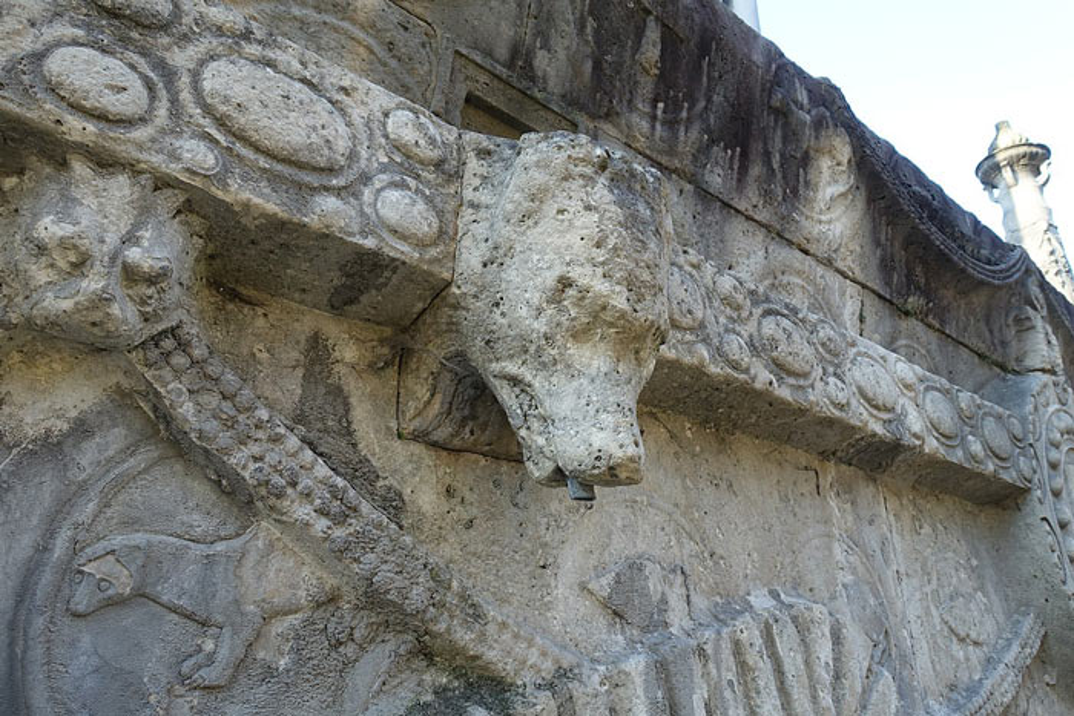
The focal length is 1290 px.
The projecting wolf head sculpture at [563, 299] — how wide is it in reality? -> I'd say 0.22 m.
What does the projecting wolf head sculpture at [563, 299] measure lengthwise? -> I'd guess 0.38 m.
